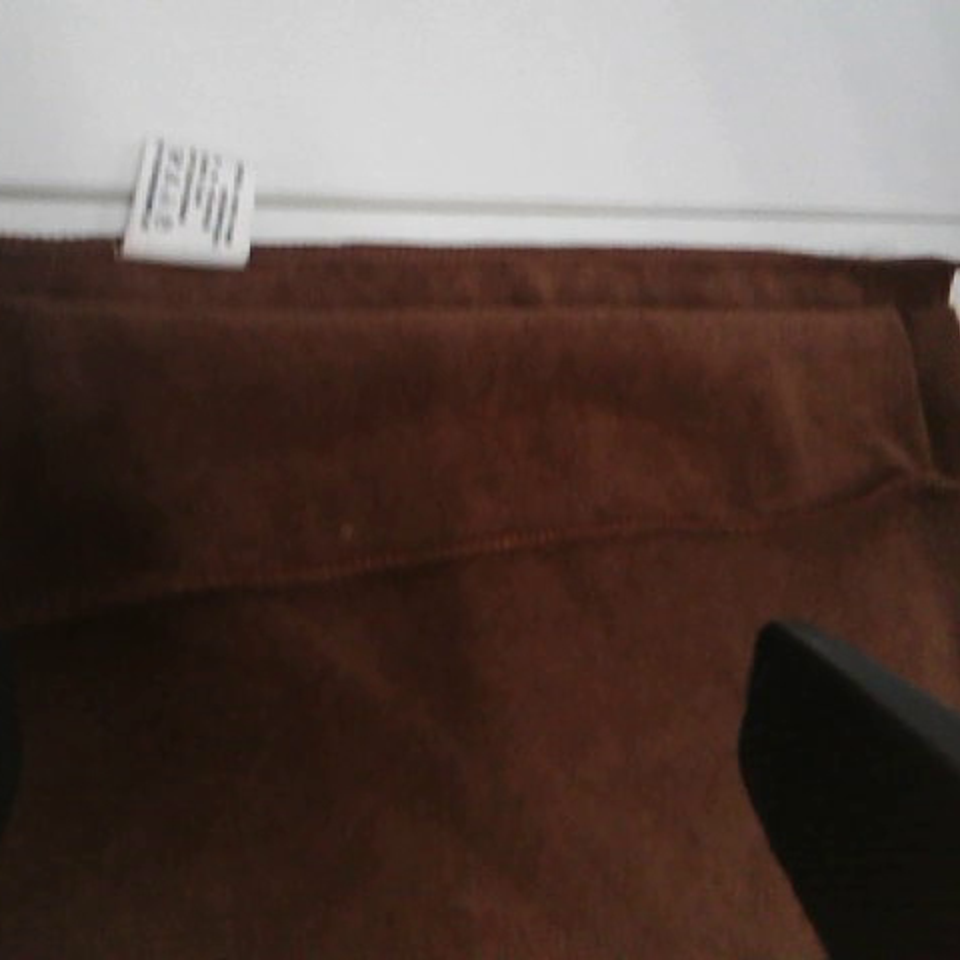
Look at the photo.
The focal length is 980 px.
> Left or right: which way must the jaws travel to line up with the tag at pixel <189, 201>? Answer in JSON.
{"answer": "left"}
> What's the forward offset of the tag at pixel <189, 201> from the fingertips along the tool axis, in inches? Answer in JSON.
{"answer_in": 4.8}
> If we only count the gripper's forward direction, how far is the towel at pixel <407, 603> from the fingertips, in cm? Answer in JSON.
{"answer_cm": 8.9}
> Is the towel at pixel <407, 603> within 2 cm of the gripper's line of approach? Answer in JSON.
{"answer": false}
